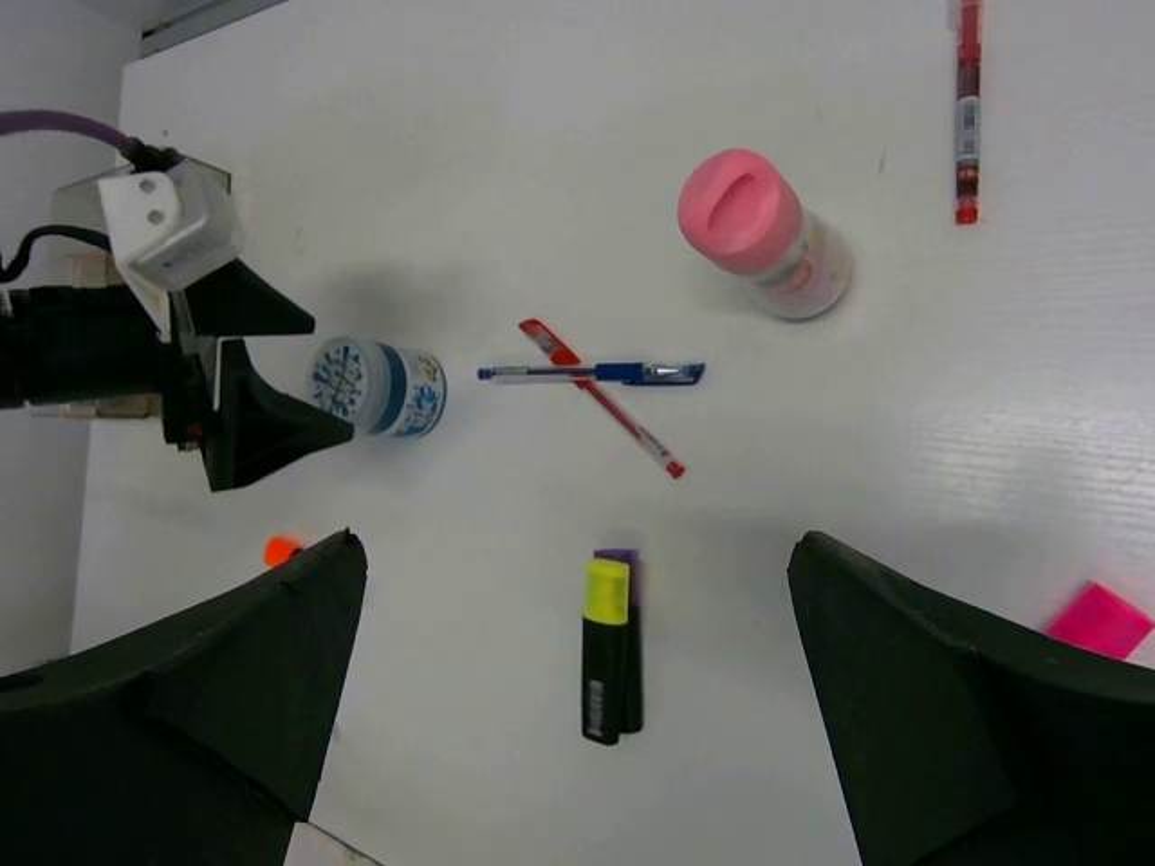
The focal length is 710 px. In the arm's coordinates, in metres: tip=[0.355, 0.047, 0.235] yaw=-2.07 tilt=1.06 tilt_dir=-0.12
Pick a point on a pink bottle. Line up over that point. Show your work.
Pink bottle: at (744, 217)
Spot straight below the gripper: (852, 521)
Gap right in the picture ~ -0.005 m
Gap up in the picture ~ 0.114 m
Picture right, in the arm's axes = (cos(yaw), sin(yaw)) = (cos(-2.07), sin(-2.07)) = (-0.479, -0.878)
Picture up, in the arm's axes = (-sin(yaw), cos(yaw)) = (0.878, -0.479)
Move = gap right * picture right + gap up * picture up = -0.005 * (-0.479, -0.878) + 0.114 * (0.878, -0.479) = (0.102, -0.050) m
Goal = tip + move = (0.355, 0.047) + (0.102, -0.050) = (0.457, -0.003) m
Distance to move = sqrt(0.102**2 + (-0.050)**2) = 0.114 m
Lined up before moving (within 0.02 m)? 0.114 >= 0.02, so no
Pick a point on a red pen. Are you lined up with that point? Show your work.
Red pen: at (968, 121)
Spot straight below the gripper: (852, 521)
Gap right in the picture ~ 0.064 m
Gap up in the picture ~ 0.186 m
Picture right, in the arm's axes = (cos(yaw), sin(yaw)) = (cos(-2.07), sin(-2.07)) = (-0.479, -0.878)
Picture up, in the arm's axes = (-sin(yaw), cos(yaw)) = (0.878, -0.479)
Move = gap right * picture right + gap up * picture up = 0.064 * (-0.479, -0.878) + 0.186 * (0.878, -0.479) = (0.133, -0.145) m
Goal = tip + move = (0.355, 0.047) + (0.133, -0.145) = (0.488, -0.098) m
Distance to move = sqrt(0.133**2 + (-0.145)**2) = 0.197 m
Lined up (within 0.02 m)? 0.197 >= 0.02, so no
